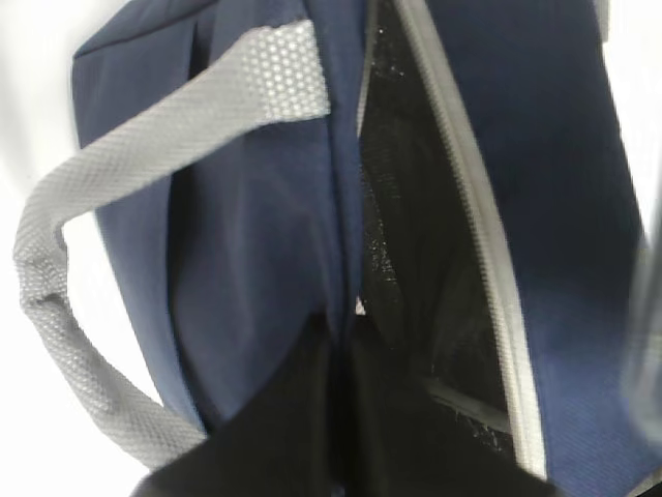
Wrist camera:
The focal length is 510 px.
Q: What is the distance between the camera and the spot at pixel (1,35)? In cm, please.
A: about 25.5 centimetres
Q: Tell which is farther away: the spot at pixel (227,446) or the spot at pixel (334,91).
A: the spot at pixel (334,91)
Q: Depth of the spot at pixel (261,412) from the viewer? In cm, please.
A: about 7.7 centimetres
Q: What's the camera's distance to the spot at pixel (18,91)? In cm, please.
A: about 25.9 centimetres
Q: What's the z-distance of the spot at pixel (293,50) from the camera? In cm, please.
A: about 10.3 centimetres
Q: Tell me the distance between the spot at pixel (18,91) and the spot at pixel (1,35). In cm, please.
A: about 2.8 centimetres
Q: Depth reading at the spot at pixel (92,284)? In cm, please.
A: about 27.4 centimetres
